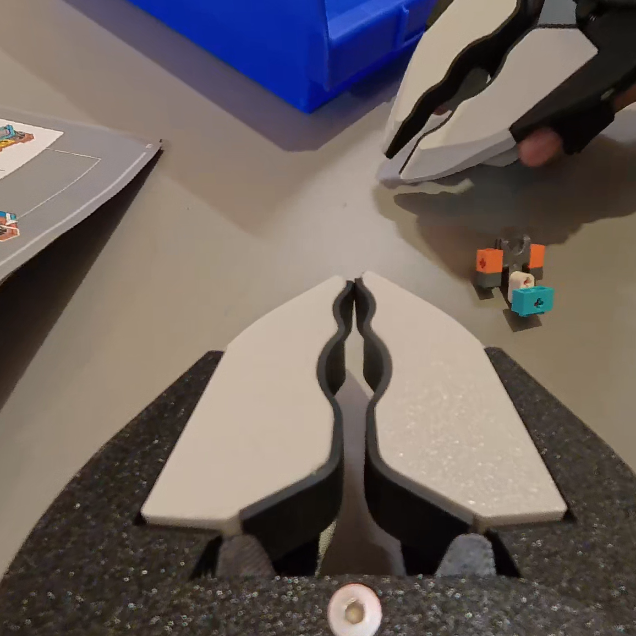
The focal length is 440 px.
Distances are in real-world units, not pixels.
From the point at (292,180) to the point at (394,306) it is 14.2 centimeters.
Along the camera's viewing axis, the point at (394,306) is 10.8 centimeters out.
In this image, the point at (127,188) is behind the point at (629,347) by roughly 2.9 centimeters.
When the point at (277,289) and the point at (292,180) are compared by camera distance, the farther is the point at (292,180).
